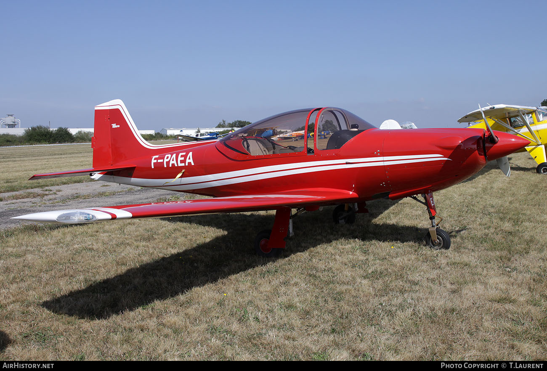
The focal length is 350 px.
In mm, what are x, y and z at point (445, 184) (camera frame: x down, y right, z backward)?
(-14, 2346, -4754)

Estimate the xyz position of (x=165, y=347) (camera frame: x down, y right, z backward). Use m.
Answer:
(1.40, -0.94, -3.01)

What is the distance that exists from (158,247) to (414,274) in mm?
3906

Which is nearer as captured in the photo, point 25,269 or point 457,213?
point 25,269

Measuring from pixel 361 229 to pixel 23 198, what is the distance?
32.4 feet

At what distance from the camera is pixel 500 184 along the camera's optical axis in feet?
34.2

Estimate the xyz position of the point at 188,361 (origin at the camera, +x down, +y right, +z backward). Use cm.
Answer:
(144, -70, -286)

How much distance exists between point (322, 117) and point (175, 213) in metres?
2.66

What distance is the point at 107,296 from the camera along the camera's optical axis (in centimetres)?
397

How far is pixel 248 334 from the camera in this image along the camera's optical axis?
3.19 metres

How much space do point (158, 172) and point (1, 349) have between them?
382 cm

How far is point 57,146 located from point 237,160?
186ft

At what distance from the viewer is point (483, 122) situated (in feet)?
47.3

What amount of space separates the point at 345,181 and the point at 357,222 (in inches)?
85.3

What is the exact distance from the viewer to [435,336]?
3012 millimetres

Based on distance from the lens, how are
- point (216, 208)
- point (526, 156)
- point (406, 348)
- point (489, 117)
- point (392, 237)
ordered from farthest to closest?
point (526, 156) > point (489, 117) > point (392, 237) > point (216, 208) > point (406, 348)

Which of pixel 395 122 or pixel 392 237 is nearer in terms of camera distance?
pixel 392 237

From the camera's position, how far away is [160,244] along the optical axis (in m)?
5.89

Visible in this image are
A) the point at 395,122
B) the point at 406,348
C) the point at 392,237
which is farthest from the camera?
the point at 395,122

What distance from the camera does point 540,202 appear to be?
7852 mm

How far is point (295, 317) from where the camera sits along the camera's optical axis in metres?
3.45

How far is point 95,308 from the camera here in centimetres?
375

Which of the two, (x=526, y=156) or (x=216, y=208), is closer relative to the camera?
(x=216, y=208)
